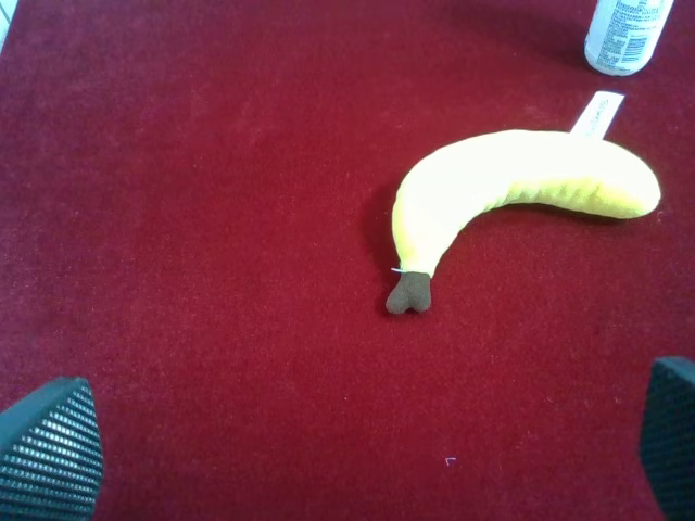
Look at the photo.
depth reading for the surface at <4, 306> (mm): 409
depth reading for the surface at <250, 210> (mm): 444
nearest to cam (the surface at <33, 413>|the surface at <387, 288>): surface at <33, 413>
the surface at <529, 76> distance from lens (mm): 503
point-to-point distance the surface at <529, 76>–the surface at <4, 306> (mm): 396
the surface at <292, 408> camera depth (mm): 367
